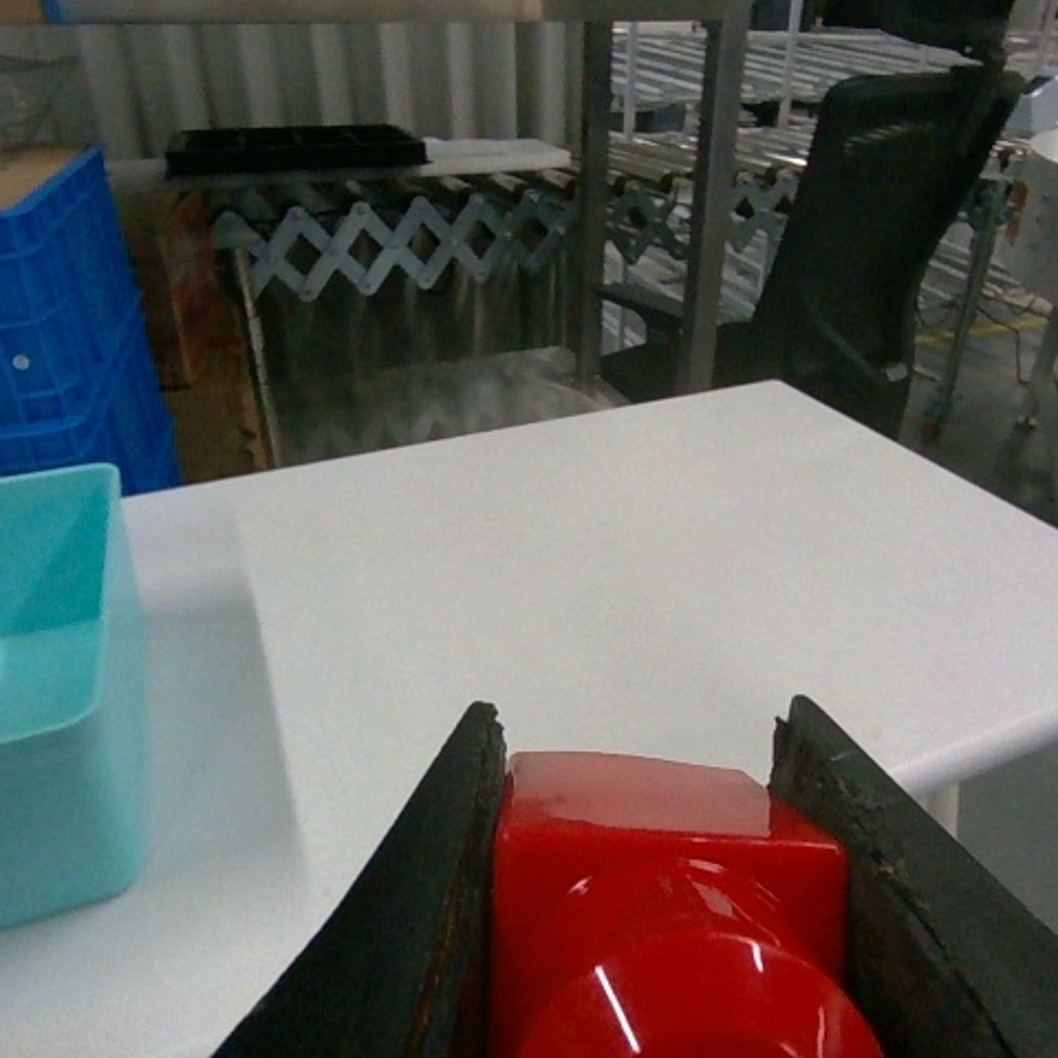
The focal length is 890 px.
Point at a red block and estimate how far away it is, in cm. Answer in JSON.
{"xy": [664, 904], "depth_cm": 7.1}
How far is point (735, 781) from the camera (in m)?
0.095
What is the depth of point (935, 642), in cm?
55.3
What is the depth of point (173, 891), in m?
0.381
